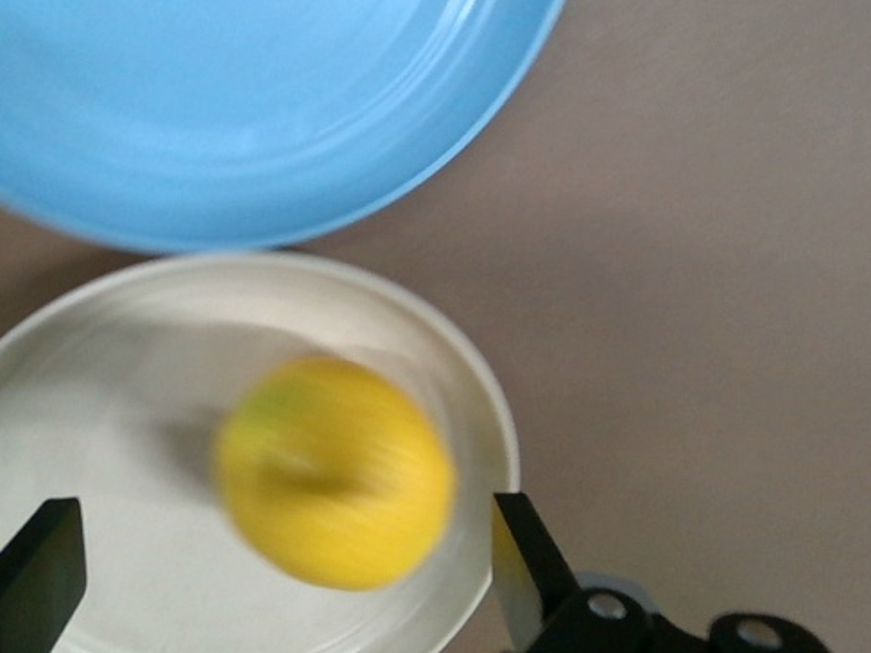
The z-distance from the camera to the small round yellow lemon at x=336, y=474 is 209 millimetres.
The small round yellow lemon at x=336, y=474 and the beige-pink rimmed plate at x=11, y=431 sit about 111 millimetres from each other.
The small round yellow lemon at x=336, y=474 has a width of 79 millimetres.
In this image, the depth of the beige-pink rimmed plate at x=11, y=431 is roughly 231 millimetres.
